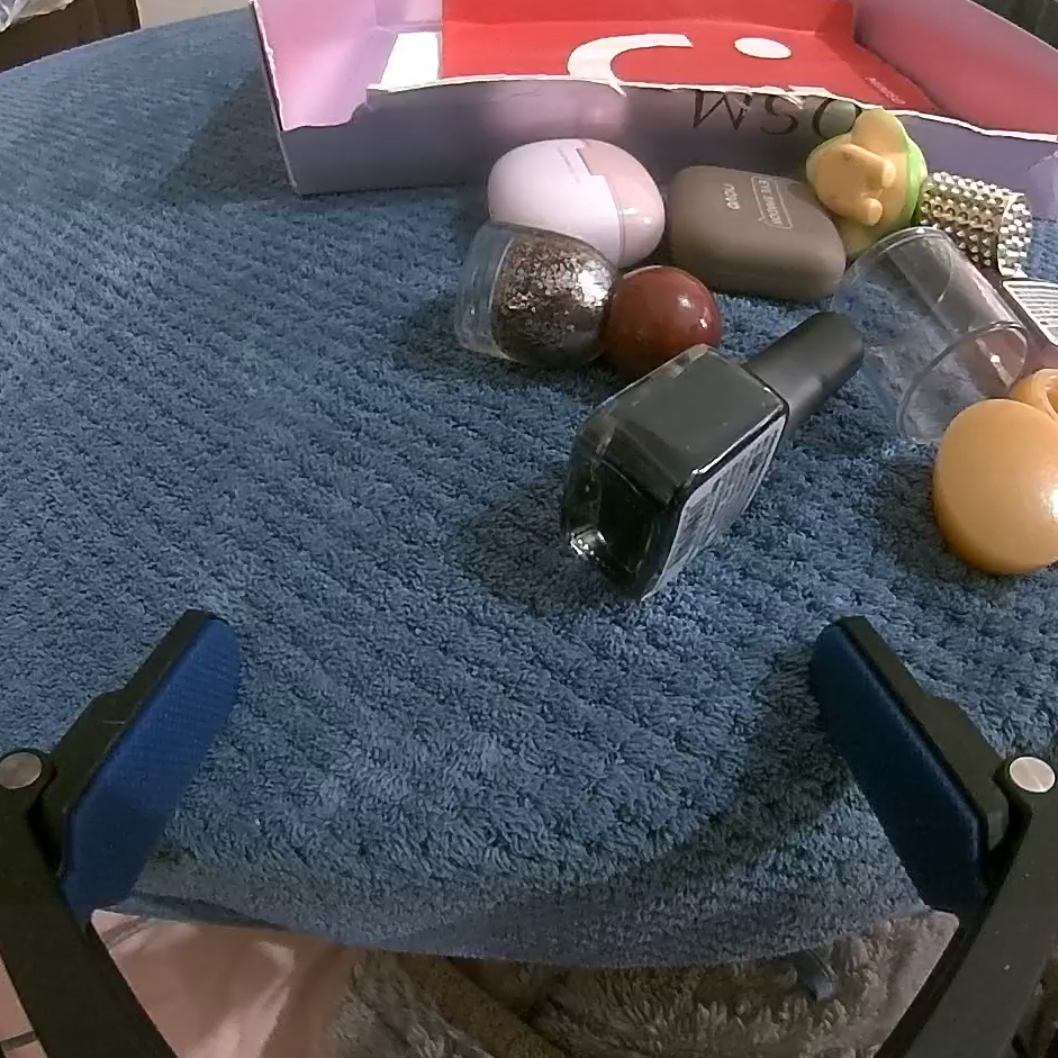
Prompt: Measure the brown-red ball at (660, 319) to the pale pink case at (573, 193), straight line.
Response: 5.0 cm

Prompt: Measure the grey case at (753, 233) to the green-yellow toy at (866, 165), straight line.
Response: 4.3 cm

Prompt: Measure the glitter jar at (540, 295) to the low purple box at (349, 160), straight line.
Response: 9.8 cm

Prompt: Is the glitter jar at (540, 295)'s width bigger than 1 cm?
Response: yes

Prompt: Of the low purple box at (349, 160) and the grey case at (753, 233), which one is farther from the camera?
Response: the low purple box

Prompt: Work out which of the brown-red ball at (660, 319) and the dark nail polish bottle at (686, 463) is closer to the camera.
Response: the dark nail polish bottle

